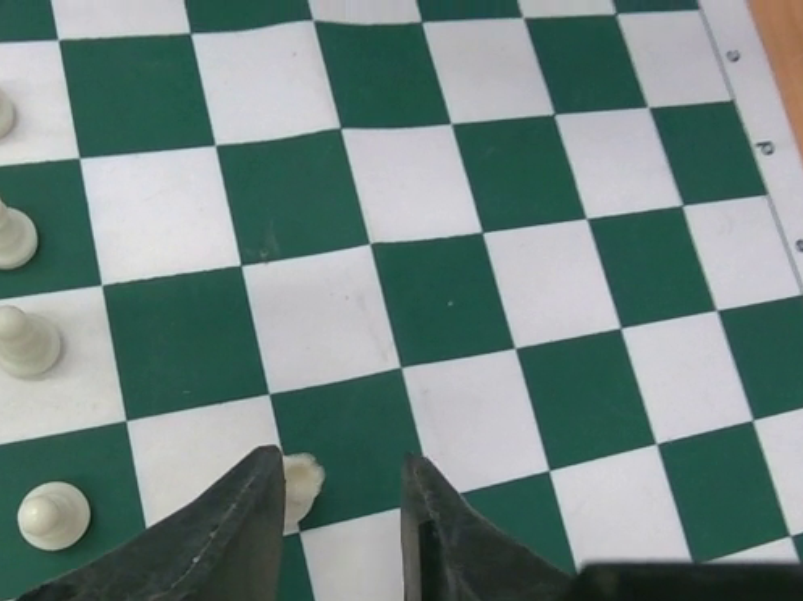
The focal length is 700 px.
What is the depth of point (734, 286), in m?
0.23
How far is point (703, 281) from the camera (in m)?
0.23
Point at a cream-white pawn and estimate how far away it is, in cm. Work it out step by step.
Position in the image: (302, 482)
Opposite edges: (303, 453), (304, 517)
Apparent span = sqrt((304 - 303)^2 + (517 - 453)^2) = 64 px
Physical span ≈ 1.6 cm
Distance from the camera = focal length * physical span / apparent span = 700 * 1.6 / 64 = 17.5 cm
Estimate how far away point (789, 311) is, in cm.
23.2
